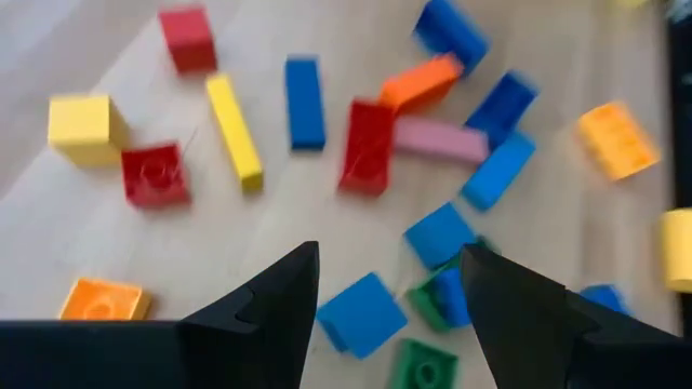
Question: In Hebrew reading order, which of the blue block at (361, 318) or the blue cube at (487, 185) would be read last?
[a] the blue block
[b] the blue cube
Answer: a

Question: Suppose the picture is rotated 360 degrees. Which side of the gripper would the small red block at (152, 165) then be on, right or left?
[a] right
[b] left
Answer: b

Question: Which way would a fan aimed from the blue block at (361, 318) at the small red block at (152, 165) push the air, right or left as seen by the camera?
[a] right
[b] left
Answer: b

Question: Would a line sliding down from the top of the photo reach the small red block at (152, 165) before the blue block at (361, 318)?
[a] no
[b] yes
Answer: b

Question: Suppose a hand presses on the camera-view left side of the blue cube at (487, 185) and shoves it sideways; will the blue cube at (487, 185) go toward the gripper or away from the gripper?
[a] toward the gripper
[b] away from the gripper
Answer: b

